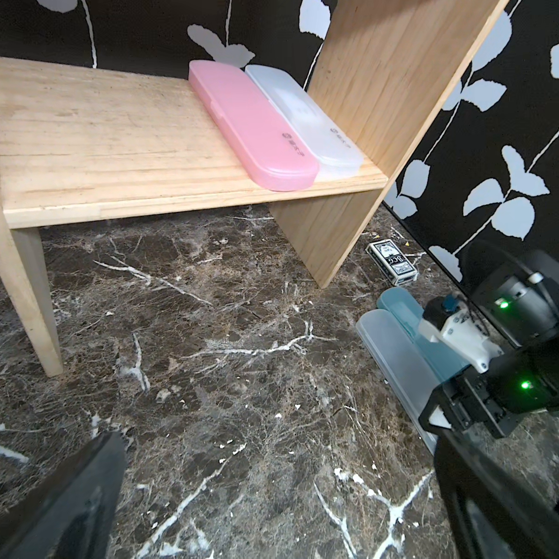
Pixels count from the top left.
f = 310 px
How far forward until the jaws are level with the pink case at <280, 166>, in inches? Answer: about 9.3in
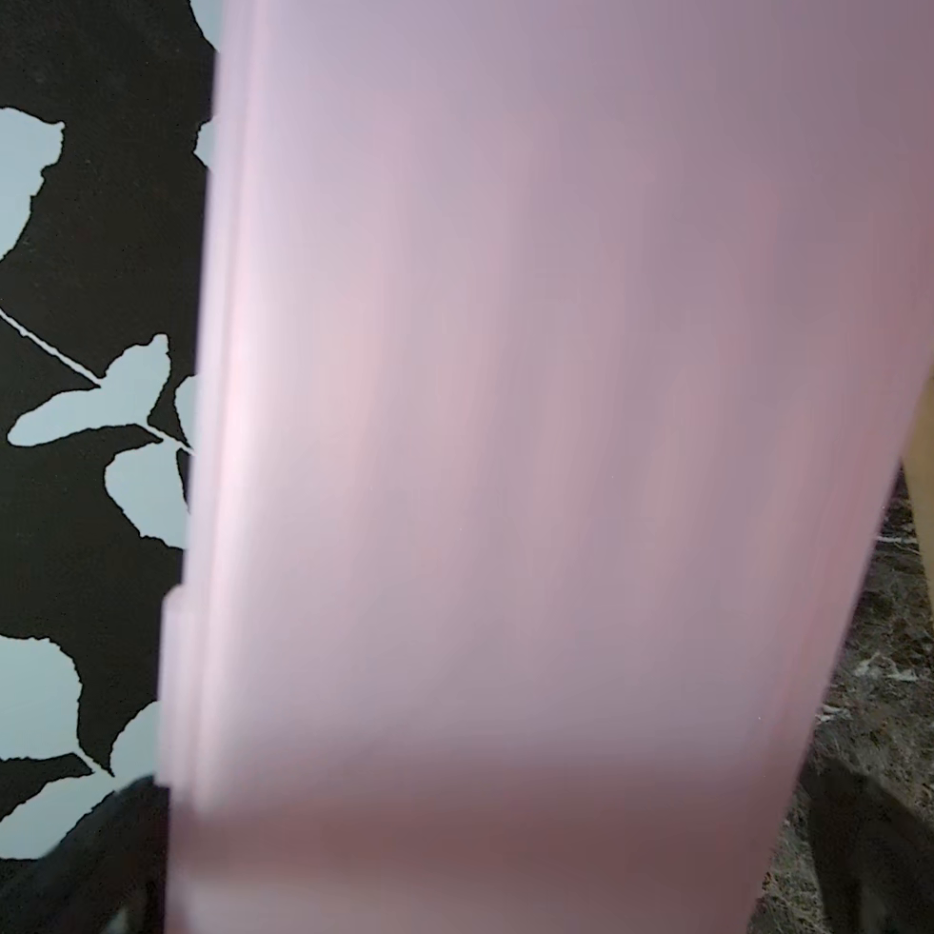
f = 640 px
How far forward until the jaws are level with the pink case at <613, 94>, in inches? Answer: about 0.2in
